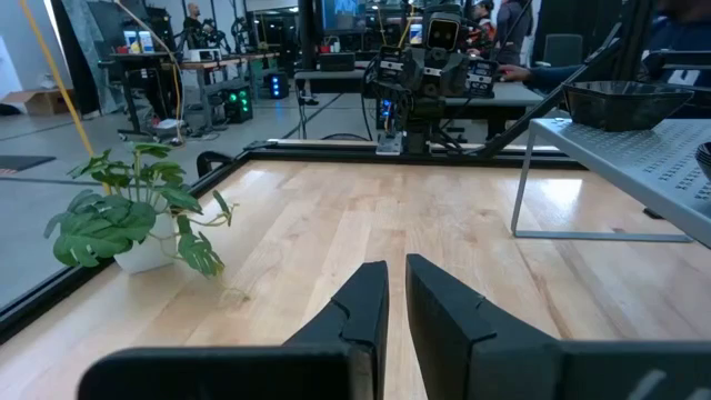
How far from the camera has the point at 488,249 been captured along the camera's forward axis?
0.447 metres

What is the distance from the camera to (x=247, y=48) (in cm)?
413.3

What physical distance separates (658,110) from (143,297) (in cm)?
55.3

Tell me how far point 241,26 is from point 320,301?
14.342ft

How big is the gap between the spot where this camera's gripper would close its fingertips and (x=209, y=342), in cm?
26.7

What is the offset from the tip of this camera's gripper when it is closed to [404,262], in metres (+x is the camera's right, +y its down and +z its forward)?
(0.044, 0.050, 0.314)

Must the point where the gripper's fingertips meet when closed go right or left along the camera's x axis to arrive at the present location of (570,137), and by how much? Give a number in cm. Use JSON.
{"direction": "right", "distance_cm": 18.6}

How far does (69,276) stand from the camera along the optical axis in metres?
0.375

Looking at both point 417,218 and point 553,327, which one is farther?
point 417,218

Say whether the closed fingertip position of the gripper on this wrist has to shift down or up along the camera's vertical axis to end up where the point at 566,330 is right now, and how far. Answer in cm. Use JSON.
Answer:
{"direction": "down", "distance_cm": 9.5}

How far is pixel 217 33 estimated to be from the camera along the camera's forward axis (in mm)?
3844

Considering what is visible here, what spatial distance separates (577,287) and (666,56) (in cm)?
71.6

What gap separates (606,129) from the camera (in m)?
0.360

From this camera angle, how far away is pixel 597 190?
0.614 metres

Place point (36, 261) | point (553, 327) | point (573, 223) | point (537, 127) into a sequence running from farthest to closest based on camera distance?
point (36, 261) → point (573, 223) → point (537, 127) → point (553, 327)

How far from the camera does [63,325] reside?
0.333 metres

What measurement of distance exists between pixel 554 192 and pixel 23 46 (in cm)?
541.9

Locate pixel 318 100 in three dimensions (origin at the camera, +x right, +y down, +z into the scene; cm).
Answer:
(-15.0, -38.3, 133.0)

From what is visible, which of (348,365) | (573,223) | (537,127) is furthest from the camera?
(573,223)

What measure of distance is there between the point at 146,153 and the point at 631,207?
685 mm

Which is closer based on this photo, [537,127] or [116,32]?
[537,127]

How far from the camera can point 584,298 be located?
1.181ft

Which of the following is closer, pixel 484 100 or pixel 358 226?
pixel 358 226

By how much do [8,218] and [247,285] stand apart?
8.783ft

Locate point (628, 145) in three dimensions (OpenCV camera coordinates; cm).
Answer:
(23.1, -5.1, 30.6)

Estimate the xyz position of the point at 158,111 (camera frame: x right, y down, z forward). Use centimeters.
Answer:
(-217.5, -100.4, 387.5)

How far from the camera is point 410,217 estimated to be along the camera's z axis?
0.531 meters
